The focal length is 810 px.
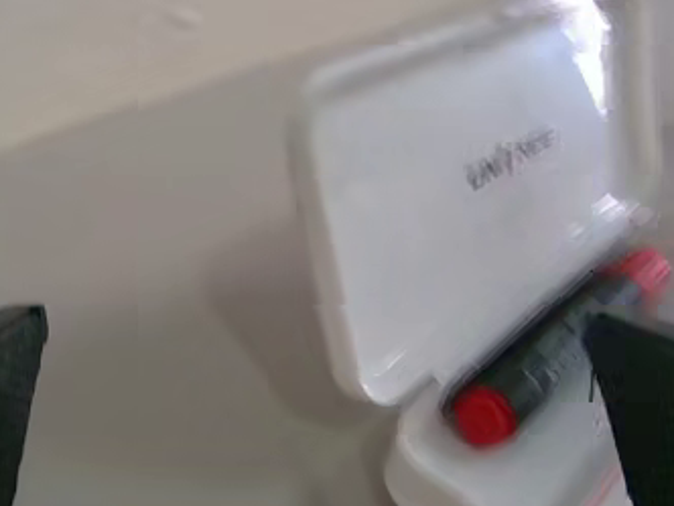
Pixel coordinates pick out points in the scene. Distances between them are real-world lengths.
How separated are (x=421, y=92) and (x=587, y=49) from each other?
8.9cm

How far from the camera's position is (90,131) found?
0.35 meters

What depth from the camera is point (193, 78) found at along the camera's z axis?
40.6cm

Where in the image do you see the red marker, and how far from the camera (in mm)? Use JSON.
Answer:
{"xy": [545, 358], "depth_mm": 239}

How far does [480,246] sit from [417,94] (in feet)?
0.16

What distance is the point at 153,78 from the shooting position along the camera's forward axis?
1.312 feet

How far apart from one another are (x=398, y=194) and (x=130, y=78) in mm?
230

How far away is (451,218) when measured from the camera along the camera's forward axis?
22.8 centimetres

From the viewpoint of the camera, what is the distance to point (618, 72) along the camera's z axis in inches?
11.48

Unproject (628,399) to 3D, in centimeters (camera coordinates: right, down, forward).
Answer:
(3.4, 1.7, 9.6)

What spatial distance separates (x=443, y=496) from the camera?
196mm

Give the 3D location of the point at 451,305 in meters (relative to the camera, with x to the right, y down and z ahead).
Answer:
(0.031, 0.015, 0.227)

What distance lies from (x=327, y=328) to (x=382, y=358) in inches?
0.67

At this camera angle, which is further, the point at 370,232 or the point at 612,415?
the point at 370,232

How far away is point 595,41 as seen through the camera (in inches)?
11.07

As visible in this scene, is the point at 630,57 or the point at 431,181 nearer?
the point at 431,181

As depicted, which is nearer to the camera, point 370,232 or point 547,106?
point 370,232

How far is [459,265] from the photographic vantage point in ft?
0.76
